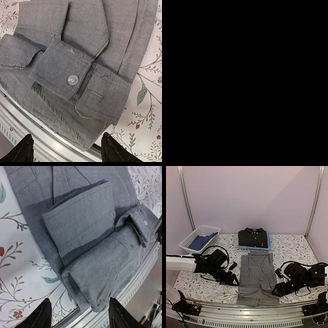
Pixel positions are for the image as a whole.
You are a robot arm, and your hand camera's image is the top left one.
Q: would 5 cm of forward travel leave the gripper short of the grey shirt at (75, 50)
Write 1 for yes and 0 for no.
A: 1
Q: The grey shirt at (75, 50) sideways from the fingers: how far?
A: 1.0 cm right
